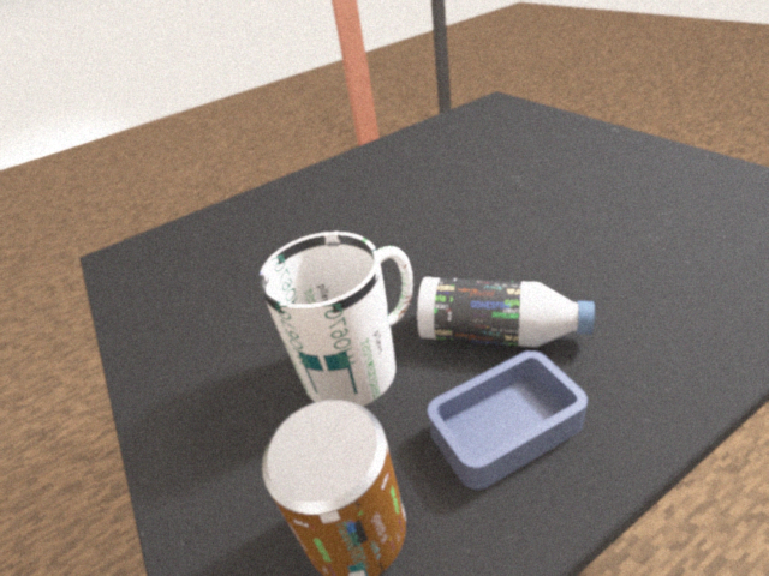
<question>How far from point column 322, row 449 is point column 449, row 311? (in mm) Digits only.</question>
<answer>202</answer>
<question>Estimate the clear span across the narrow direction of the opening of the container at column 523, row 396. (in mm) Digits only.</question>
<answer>55</answer>
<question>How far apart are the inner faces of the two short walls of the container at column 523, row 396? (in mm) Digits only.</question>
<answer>100</answer>
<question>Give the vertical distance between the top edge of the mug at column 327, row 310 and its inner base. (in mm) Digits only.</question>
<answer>127</answer>
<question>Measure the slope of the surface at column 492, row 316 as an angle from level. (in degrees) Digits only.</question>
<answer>54</answer>
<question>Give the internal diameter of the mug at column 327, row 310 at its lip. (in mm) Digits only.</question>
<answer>92</answer>
